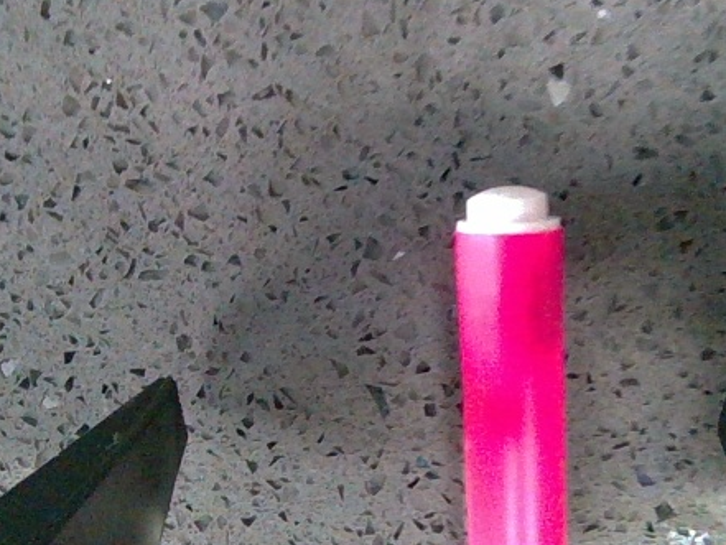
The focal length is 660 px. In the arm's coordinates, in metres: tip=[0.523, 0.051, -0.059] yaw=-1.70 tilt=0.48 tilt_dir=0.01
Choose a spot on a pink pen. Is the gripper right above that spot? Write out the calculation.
Pink pen: pixel (512, 409)
Spot straight below the gripper: (437, 393)
Offset right in the image ≈ 0.010 m
Offset up in the image ≈ 0.000 m
Image right, in the arm's axes = (cos(yaw), sin(yaw)) = (cos(-1.70), sin(-1.70)) = (-0.129, -0.992)
Image up, in the arm's axes = (-sin(yaw), cos(yaw)) = (0.992, -0.129)
Move = offset right × image right + offset up × image up = 0.010 × (-0.129, -0.992) + 0.000 × (0.992, -0.129) = (-0.001, -0.010) m
Goal = tip + move = (0.523, 0.051) + (-0.001, -0.010) = (0.522, 0.041) m
Length of the move = √((-0.001)² + (-0.010)²) = 0.010 m
Lined up (within 0.02 m)? 0.010 < 0.02, so yes
